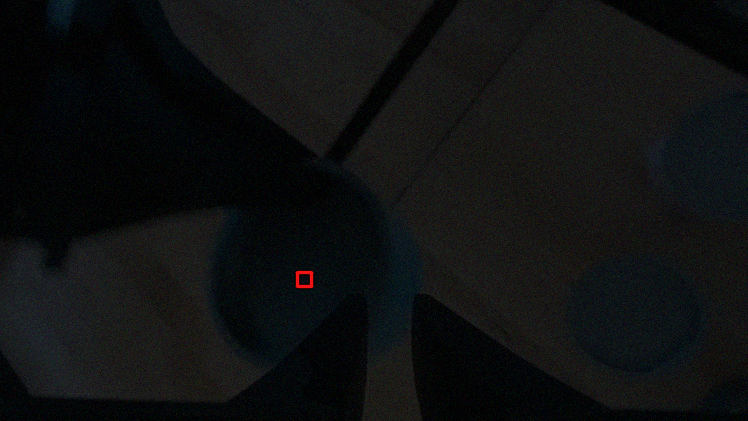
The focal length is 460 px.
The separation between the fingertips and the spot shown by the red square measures 44 millimeters.
